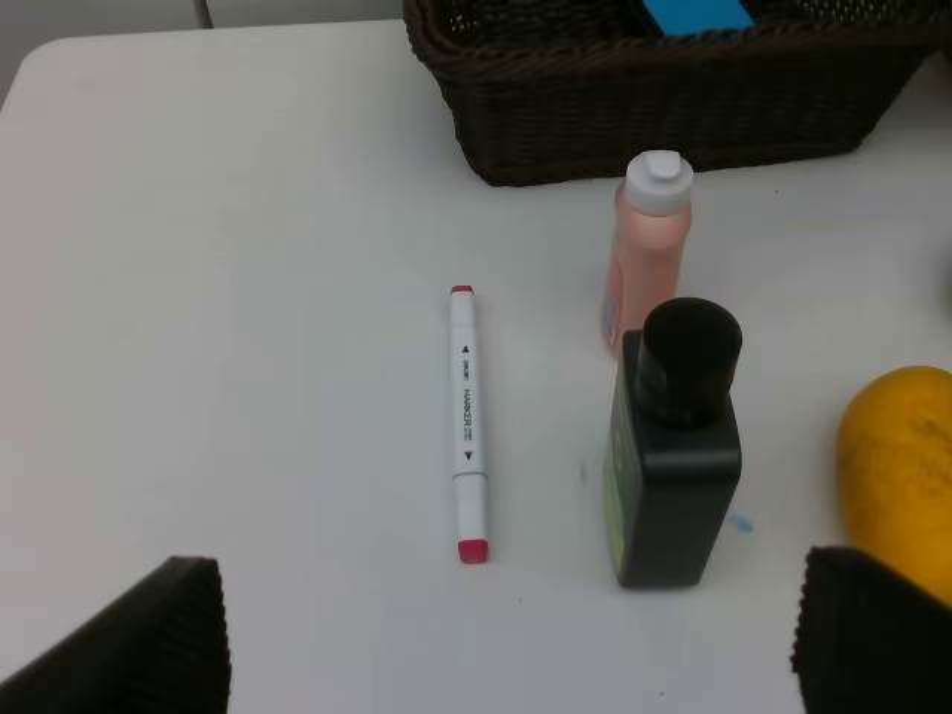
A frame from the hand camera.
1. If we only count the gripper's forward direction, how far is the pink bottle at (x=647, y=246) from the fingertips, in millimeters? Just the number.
274
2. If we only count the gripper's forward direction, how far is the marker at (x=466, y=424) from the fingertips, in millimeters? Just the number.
269
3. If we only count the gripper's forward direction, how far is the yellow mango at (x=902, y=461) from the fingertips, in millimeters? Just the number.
208
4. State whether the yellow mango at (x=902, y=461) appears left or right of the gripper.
right
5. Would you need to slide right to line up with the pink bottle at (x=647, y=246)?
Yes
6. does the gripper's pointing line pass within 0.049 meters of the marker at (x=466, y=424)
No
